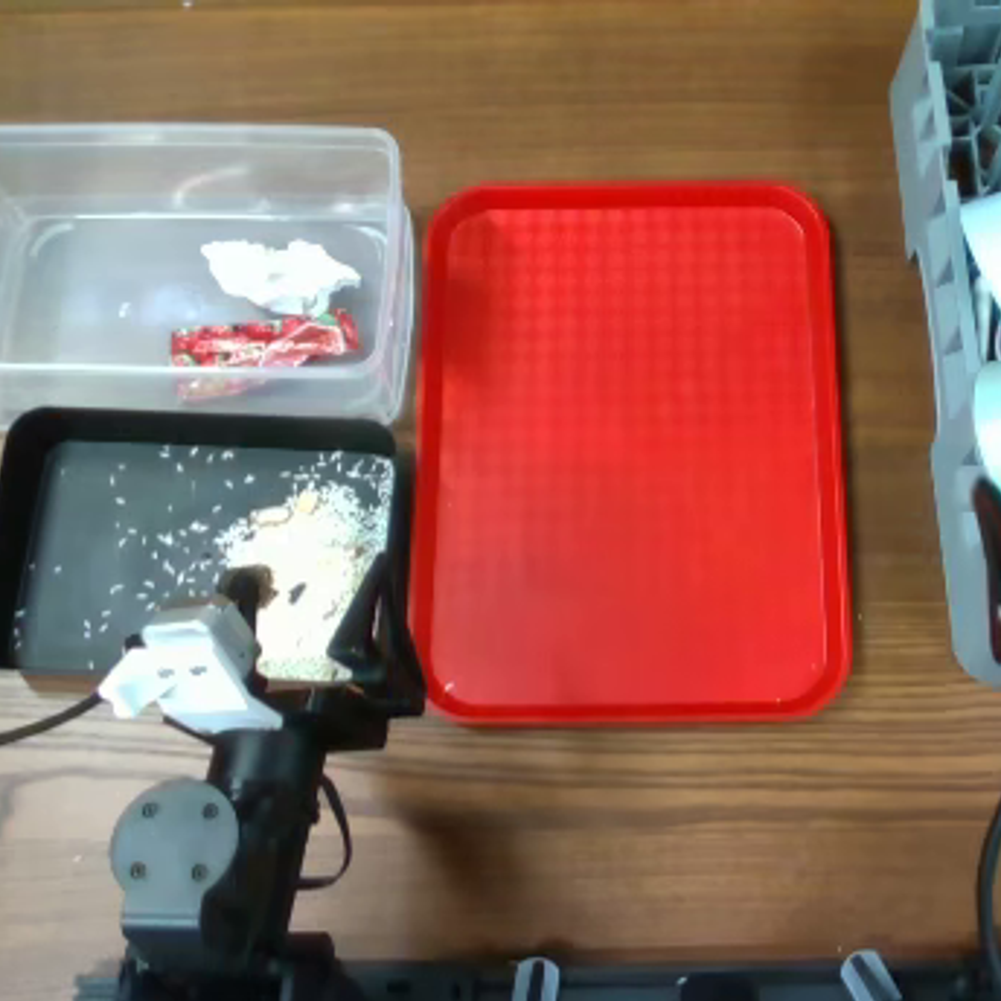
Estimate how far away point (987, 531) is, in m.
0.594
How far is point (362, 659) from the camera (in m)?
0.676
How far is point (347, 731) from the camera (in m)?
0.696
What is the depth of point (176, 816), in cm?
58.8
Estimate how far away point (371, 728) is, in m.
0.703
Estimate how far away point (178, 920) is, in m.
0.567
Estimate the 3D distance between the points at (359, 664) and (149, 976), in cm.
17.7
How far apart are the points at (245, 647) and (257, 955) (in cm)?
20.3
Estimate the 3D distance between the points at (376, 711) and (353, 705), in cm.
1.3
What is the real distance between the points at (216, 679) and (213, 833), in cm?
13.0
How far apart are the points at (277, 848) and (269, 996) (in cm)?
7.1
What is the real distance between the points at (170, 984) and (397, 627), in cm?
20.8
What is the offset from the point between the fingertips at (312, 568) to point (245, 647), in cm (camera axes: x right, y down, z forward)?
-4.2, 4.6, 1.3
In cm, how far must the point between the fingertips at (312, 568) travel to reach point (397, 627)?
6.8
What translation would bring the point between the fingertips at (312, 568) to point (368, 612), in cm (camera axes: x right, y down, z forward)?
4.5, 2.1, -6.0
